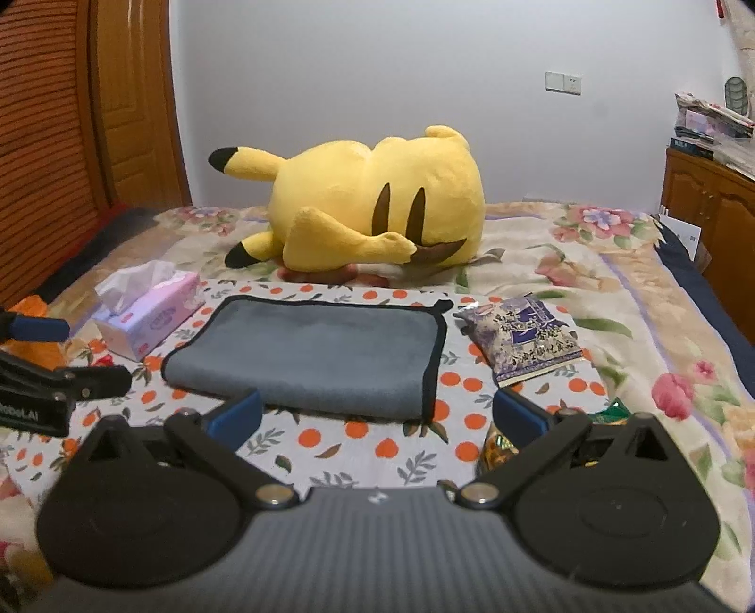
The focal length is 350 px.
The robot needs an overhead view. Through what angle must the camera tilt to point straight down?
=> Roughly 58 deg.
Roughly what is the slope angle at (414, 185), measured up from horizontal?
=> Roughly 61 deg.
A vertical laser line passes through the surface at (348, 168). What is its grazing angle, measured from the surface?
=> Roughly 46 deg.
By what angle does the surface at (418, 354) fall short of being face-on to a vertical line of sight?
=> Roughly 7 deg.
